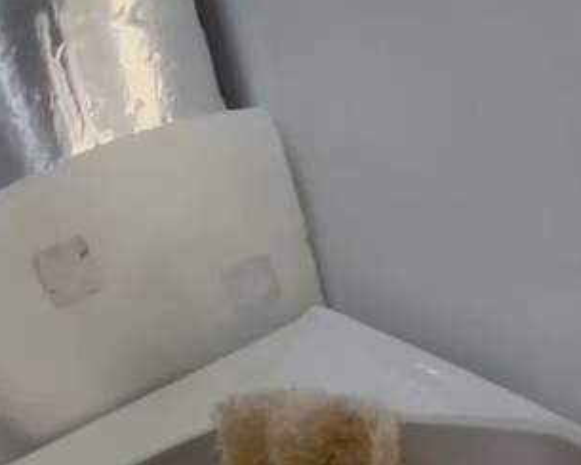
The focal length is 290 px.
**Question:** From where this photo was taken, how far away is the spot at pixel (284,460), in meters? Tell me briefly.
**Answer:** 0.086 m from the camera.

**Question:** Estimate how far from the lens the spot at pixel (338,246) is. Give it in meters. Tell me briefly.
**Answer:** The camera is 0.304 m from the spot at pixel (338,246).

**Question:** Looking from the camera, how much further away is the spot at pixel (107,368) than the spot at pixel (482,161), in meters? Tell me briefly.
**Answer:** Something like 0.095 m.

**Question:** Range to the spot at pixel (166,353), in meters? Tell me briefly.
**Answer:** Looks like 0.279 m.

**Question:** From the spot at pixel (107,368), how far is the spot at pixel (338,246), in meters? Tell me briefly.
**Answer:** Around 0.279 m.

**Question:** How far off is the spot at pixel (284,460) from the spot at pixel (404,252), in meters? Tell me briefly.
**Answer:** That's roughly 0.185 m.

